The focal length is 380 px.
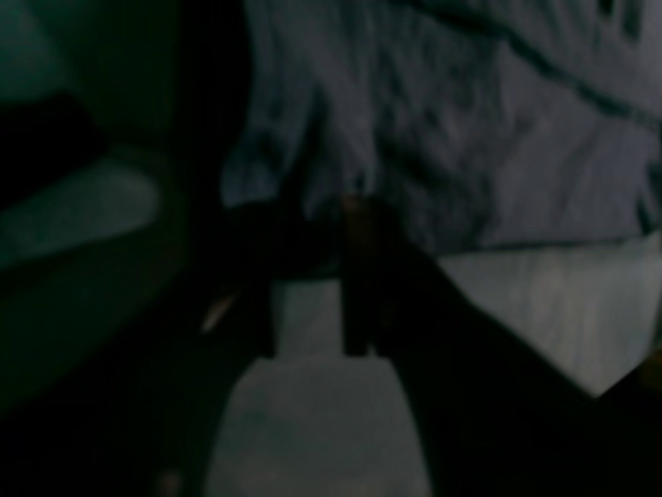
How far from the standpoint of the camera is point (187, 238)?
0.09 m

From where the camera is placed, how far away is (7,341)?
0.08 metres

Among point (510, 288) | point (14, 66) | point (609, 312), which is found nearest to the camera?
point (14, 66)

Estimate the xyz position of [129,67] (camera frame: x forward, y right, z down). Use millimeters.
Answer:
(86, -47, -42)

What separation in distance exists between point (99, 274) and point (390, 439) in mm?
126

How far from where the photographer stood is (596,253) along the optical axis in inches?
10.09

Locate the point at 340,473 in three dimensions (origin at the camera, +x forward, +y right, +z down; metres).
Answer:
(0.139, 0.003, 0.084)

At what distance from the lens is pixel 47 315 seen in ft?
0.26

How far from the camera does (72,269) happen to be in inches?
3.25

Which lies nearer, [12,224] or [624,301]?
[12,224]

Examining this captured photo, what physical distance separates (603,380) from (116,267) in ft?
1.18

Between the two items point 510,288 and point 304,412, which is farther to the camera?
point 510,288

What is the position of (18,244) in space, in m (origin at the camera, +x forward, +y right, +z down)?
(0.076, -0.065, -0.001)

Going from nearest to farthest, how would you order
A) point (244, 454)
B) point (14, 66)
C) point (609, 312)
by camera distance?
1. point (14, 66)
2. point (244, 454)
3. point (609, 312)

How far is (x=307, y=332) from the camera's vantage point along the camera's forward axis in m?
0.12

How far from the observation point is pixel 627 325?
1.062 feet

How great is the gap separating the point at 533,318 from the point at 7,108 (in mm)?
238

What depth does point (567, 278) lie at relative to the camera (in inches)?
9.34

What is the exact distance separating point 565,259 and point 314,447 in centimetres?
18.8

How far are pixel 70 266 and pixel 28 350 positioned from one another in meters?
0.02

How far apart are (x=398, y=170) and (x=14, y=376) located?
0.13 m

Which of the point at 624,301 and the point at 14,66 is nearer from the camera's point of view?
the point at 14,66

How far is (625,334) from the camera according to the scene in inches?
12.73
